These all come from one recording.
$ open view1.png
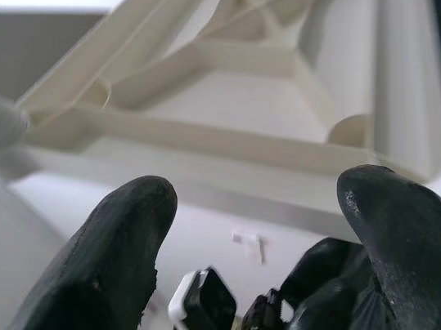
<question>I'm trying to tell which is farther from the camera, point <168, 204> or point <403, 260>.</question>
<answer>point <168, 204></answer>
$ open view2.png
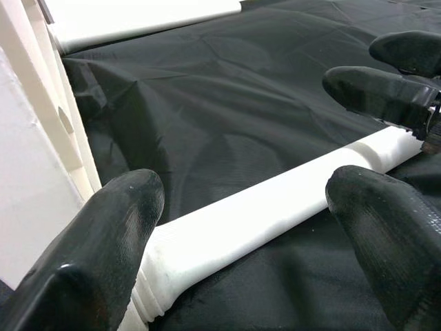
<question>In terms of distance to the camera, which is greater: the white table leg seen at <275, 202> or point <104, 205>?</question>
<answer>the white table leg seen at <275, 202></answer>
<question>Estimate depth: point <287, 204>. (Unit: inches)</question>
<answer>7.2 inches</answer>
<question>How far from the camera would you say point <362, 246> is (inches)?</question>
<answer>3.1 inches</answer>
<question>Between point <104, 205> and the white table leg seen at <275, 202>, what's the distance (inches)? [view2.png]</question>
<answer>5.2 inches</answer>
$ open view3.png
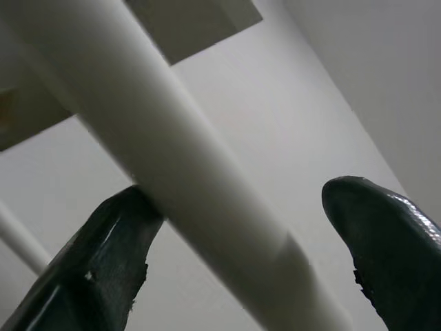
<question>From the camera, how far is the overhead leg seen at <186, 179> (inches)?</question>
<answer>2.9 inches</answer>
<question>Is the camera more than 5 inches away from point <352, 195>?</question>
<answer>no</answer>
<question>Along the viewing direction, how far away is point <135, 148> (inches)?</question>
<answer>2.8 inches</answer>
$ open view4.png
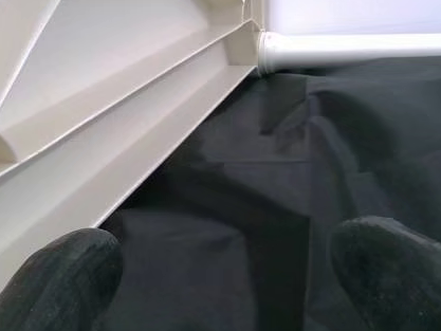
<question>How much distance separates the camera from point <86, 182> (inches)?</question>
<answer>9.3 inches</answer>
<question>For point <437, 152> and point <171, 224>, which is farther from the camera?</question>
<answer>point <437, 152></answer>
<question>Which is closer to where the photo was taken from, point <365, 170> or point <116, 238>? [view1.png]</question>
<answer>point <116, 238></answer>
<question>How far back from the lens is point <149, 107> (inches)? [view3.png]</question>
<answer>2.7 inches</answer>
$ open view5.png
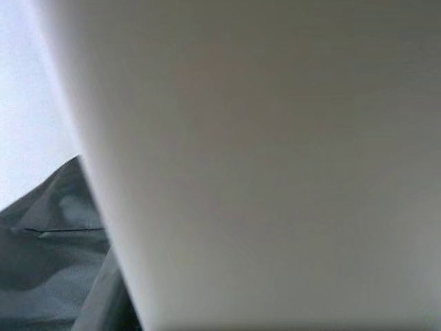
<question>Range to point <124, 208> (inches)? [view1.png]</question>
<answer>3.0 inches</answer>
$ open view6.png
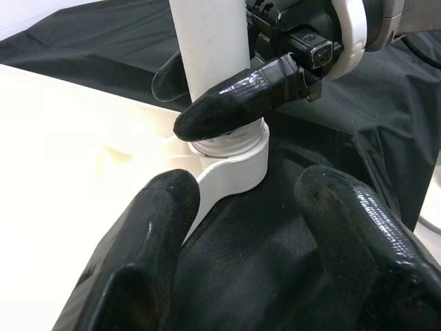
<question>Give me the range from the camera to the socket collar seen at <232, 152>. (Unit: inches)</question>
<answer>6.3 inches</answer>
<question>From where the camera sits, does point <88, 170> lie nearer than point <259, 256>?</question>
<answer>no</answer>
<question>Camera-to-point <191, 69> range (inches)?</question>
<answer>5.5 inches</answer>
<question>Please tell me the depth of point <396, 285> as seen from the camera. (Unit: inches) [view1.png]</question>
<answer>2.9 inches</answer>
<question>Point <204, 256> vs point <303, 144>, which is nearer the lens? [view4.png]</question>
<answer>point <204, 256></answer>
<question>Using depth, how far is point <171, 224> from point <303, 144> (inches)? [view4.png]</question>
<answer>4.7 inches</answer>
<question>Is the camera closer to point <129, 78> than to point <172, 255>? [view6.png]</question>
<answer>no</answer>
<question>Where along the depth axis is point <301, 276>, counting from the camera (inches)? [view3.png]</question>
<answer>3.2 inches</answer>
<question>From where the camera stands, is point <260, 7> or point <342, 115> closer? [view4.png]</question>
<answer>point <342, 115></answer>
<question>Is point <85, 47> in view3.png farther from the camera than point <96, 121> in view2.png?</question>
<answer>no</answer>
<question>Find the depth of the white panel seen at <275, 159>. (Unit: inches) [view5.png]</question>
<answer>1.2 inches</answer>
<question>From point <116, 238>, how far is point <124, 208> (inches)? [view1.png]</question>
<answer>0.4 inches</answer>
